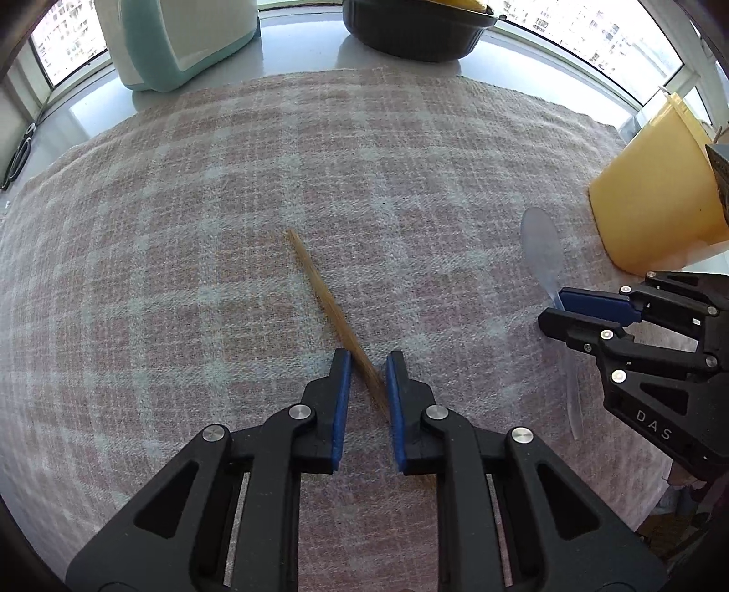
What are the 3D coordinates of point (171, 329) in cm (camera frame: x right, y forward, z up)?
(-9.9, 11.7, -2.1)

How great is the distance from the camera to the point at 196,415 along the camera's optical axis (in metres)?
0.108

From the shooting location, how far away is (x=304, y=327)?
0.128 metres

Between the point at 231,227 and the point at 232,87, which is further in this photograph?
the point at 232,87

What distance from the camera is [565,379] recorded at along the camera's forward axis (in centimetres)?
13.8

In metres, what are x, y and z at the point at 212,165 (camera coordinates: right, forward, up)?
(-0.097, 0.145, 0.077)

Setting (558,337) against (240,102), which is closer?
(558,337)

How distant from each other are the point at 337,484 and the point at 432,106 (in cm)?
25.8

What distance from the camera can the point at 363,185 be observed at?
0.503 ft

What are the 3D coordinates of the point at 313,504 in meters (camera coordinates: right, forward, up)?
(-0.025, 0.104, -0.105)

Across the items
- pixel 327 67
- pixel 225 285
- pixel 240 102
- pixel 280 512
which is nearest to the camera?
pixel 280 512

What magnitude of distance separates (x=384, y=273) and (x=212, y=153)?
13.6 centimetres

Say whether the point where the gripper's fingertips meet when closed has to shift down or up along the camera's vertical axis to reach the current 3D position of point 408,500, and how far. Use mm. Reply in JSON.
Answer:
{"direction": "down", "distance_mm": 72}

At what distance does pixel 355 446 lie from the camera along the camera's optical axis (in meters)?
0.115

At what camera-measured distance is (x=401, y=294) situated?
0.138m

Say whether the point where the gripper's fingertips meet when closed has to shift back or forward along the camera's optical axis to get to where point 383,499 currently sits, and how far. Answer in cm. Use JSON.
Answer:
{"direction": "back", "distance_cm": 2.2}

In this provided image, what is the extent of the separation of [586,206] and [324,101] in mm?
234

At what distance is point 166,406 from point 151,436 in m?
0.023

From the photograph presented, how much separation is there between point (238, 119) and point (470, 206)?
169mm

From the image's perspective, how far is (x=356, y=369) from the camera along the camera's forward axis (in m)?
0.126

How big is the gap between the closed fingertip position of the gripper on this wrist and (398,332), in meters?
0.021

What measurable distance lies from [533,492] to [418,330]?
9.5 cm

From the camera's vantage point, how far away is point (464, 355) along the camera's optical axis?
13.4 cm

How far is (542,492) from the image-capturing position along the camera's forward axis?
44 millimetres

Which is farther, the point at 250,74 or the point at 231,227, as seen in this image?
the point at 250,74

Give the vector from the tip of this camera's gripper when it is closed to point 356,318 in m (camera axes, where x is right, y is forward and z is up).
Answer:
(-0.004, 0.002, 0.020)

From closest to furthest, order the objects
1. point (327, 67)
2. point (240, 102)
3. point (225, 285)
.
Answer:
1. point (225, 285)
2. point (240, 102)
3. point (327, 67)
